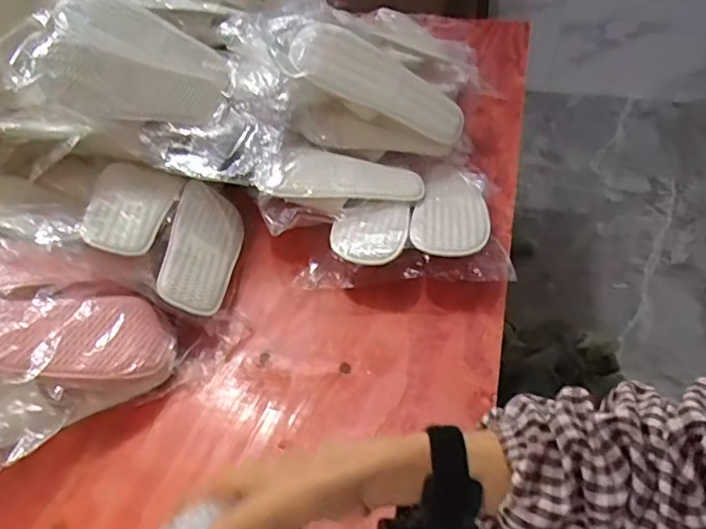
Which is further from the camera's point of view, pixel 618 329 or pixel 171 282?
pixel 618 329

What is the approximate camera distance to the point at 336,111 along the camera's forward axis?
2.756 ft

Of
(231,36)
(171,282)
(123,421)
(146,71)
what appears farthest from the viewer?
(231,36)

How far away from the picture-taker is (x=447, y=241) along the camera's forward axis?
0.717 metres

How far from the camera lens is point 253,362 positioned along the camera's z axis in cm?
67.2

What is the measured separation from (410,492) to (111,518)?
339 mm

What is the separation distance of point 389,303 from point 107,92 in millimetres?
443

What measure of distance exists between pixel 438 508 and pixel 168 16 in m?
0.749

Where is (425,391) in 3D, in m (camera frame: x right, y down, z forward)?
(0.080, 0.140, 0.629)

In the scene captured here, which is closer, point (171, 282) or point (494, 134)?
point (171, 282)

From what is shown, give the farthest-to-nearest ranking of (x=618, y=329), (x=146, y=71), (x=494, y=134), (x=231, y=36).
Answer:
(x=618, y=329), (x=494, y=134), (x=231, y=36), (x=146, y=71)

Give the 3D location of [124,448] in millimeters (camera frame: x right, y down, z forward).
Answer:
(-234, 189, 589)

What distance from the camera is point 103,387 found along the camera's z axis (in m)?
0.614

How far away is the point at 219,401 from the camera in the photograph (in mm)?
629

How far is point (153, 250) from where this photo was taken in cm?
69.2

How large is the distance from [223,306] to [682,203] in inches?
61.70

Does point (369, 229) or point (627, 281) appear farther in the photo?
point (627, 281)

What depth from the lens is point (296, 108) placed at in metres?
0.834

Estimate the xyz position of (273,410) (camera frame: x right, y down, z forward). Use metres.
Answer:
(-0.085, 0.156, 0.616)

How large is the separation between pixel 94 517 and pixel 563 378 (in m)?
0.944

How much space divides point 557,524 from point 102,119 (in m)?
0.662

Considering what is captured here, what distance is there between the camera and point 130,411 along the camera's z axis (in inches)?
24.46

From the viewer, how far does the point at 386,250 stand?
70.9 cm
